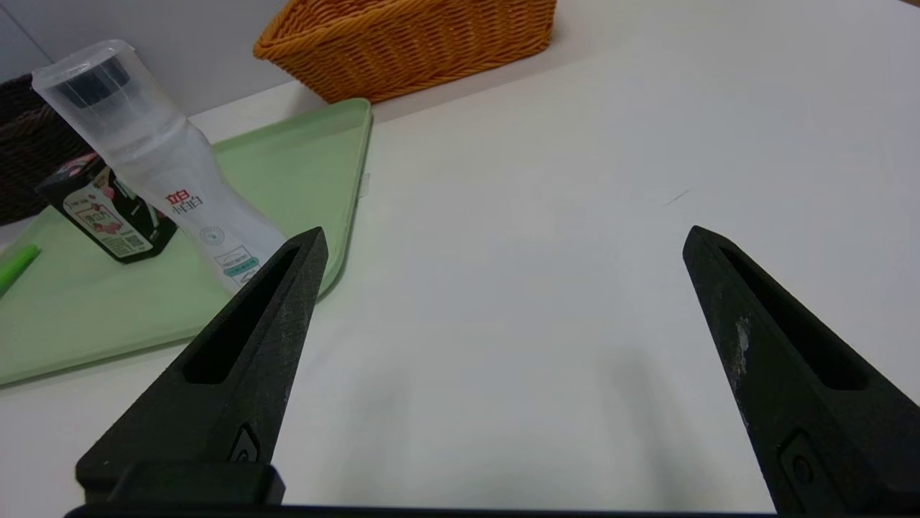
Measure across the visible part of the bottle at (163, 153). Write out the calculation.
Physical size ≈ 4.0 cm
Opposite edges: (129, 187), (193, 126)
Size in the image = √((193 - 129)² + (187 - 126)²) = 88 px
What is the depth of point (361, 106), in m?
0.434
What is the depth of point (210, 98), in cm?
61.2
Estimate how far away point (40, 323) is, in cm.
34.8
